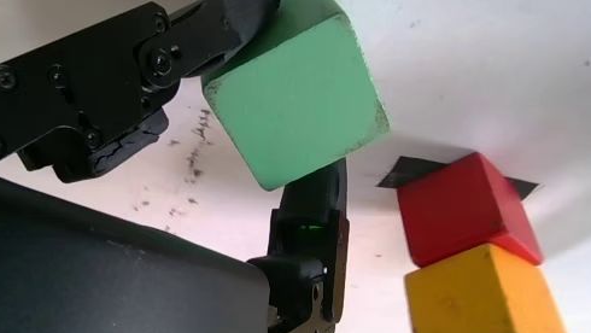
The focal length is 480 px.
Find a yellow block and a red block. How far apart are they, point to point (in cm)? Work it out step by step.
Yellow block: at (486, 321), depth ≈ 19.8 cm
Red block: at (464, 206), depth ≈ 22.7 cm
Offset in the image plane ≈ 4.5 cm
Depth offset = 22.7 − 19.8 = 2.9 cm
Total distance = √(offset in the image plane² + depth offset²) = √(4.5² + 2.9²) = 5.4 cm
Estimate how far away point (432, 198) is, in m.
0.24
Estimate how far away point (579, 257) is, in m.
0.31
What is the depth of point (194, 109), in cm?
22.7
